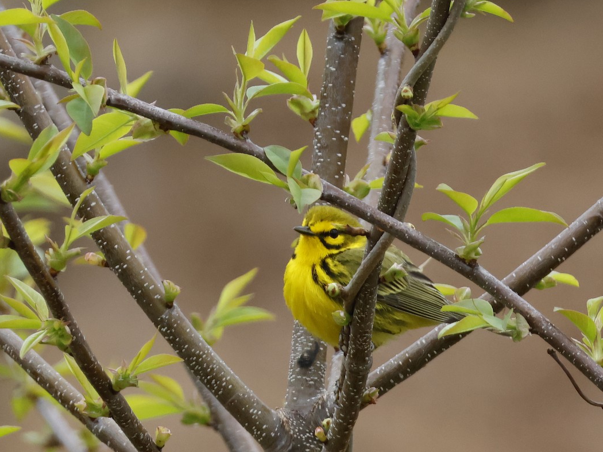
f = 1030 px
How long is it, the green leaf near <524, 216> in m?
0.040 meters
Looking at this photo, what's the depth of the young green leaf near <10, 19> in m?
0.507 meters
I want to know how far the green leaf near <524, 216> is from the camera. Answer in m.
0.561 meters
